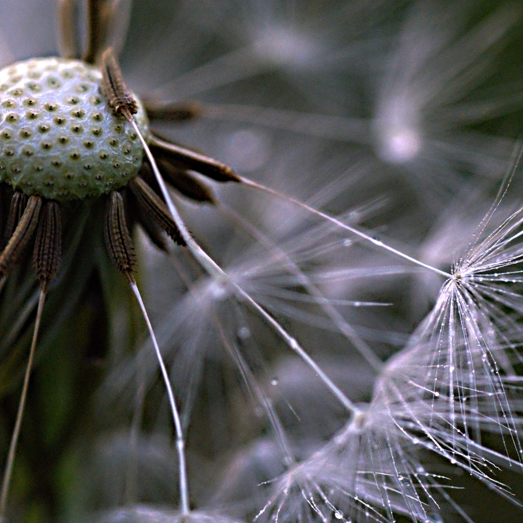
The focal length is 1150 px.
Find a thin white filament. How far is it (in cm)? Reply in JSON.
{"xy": [222, 278], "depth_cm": 4.5}
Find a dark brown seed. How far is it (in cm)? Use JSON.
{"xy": [119, 236], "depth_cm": 4.0}
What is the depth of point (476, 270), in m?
0.042
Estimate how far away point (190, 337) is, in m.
0.050
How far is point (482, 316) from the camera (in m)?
0.043
